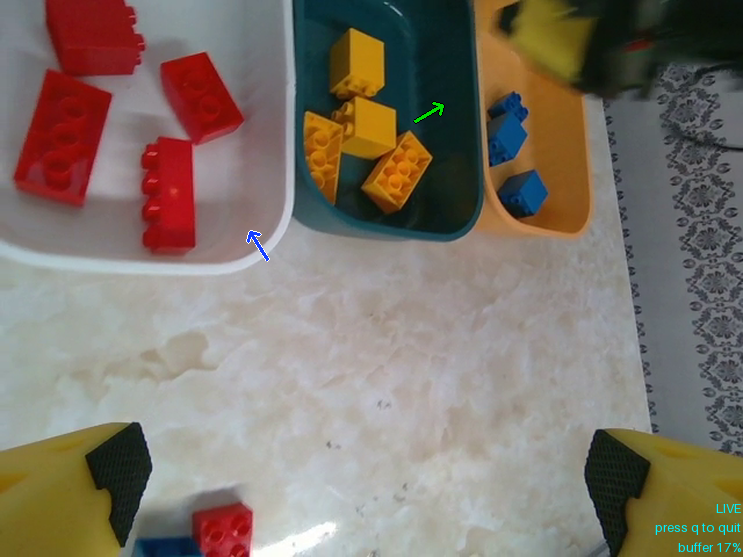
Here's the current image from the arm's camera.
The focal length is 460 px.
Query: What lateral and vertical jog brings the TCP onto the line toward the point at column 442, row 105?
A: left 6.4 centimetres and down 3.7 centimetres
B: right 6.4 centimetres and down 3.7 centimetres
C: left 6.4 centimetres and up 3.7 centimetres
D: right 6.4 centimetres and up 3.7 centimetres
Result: D
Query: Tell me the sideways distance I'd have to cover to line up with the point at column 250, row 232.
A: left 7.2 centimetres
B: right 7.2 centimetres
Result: A
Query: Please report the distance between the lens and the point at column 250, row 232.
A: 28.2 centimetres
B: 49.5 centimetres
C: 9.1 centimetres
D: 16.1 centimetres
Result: A
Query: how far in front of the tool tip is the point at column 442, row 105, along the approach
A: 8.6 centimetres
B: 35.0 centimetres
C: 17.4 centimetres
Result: B
